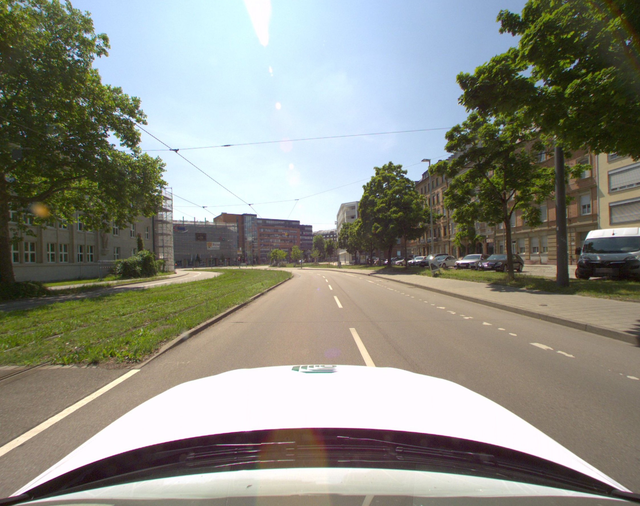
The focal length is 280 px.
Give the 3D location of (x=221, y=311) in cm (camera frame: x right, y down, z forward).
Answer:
(-291, 168, 794)

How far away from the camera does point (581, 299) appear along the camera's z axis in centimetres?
876

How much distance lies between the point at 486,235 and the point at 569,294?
1434 inches

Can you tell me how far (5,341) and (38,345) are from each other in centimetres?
102

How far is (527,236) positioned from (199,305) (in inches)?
1520

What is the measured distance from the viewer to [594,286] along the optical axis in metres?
10.9

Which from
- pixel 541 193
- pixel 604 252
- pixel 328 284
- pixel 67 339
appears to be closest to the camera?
pixel 67 339

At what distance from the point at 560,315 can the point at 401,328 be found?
13.8 feet

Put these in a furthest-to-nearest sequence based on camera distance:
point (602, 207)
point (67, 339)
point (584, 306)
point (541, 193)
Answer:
point (602, 207)
point (541, 193)
point (584, 306)
point (67, 339)

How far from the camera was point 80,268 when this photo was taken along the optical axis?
2925 cm

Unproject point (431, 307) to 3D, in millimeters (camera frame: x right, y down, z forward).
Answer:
(3679, 1801, 9243)

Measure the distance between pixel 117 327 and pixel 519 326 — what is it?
9499mm

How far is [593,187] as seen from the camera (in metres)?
26.5

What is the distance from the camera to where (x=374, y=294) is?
13078mm

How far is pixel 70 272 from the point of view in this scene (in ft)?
92.5

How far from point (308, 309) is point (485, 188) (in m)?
11.8

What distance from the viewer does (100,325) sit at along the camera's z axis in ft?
21.3

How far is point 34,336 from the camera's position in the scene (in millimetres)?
5692

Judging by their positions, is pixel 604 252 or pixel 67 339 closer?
pixel 67 339

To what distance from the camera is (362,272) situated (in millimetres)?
35961

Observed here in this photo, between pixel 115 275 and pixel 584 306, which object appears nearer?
pixel 584 306

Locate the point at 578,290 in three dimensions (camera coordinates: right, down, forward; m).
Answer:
(8.97, 1.30, 9.89)
